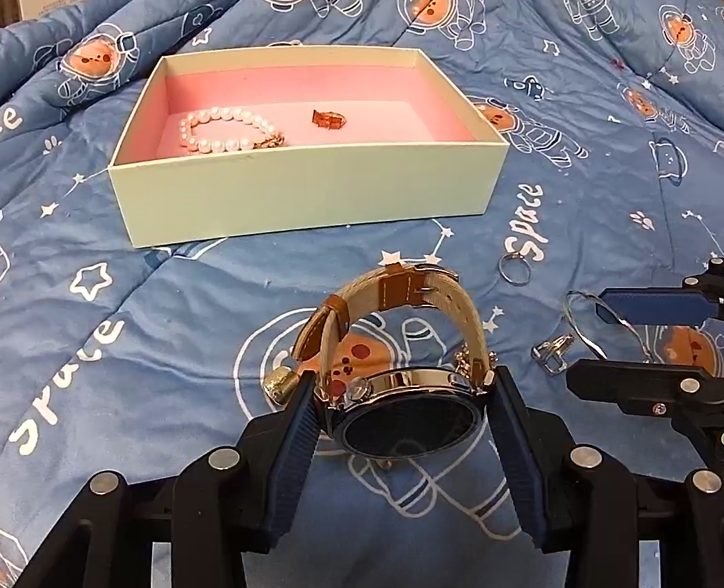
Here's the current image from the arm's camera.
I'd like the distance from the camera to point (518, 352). 0.178 meters.
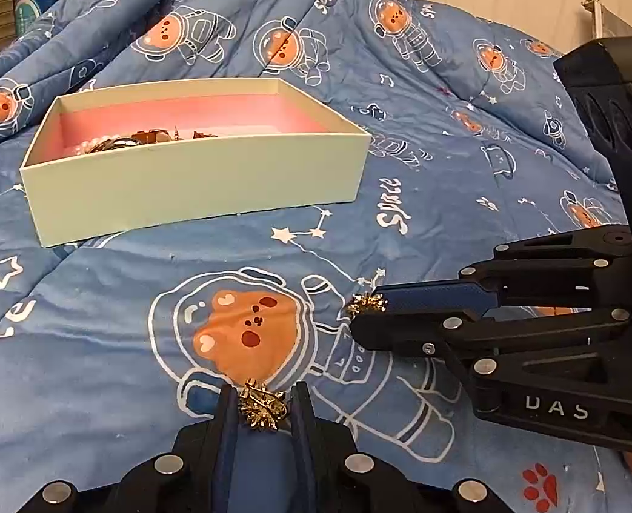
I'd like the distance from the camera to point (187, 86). 0.280 meters.
